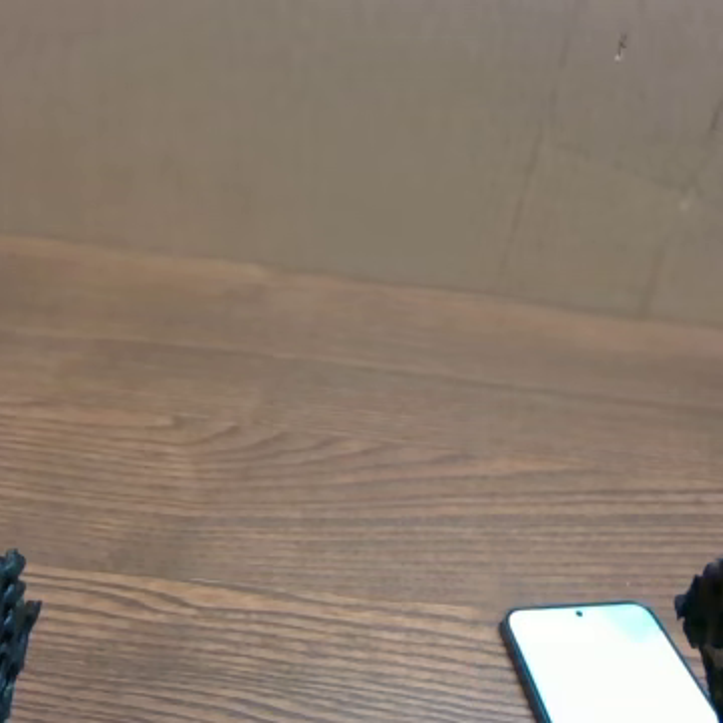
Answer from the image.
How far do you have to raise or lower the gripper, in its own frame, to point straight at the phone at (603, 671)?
17.3 centimeters down.
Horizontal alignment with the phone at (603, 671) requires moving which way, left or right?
Right.
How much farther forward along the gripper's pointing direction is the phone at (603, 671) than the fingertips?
Roughly 12.5 centimeters.
